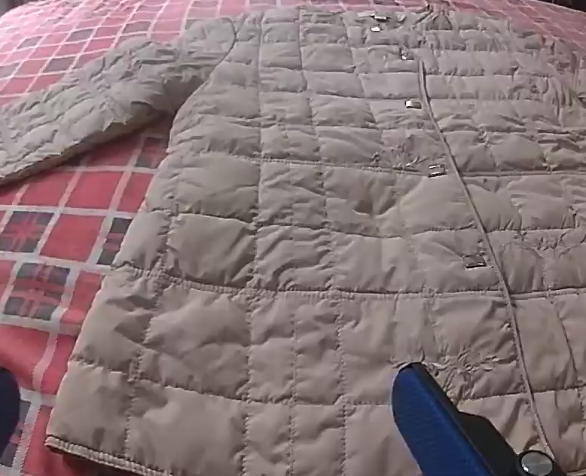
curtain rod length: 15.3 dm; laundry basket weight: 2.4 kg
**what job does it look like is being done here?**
probably folding a jacket

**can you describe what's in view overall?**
a beige quilted jacket is laid out flat with one sleeve stretched out to the left. under it is a red checked cover with grey and white in the pattern. a blue and black gripper finger pokes in at the bottom right, and a bit of something dark shows at the left edge.

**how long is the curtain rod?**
15.3 dm

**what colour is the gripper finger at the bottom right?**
it's blue and black.

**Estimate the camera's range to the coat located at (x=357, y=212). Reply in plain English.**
About 312 mm.

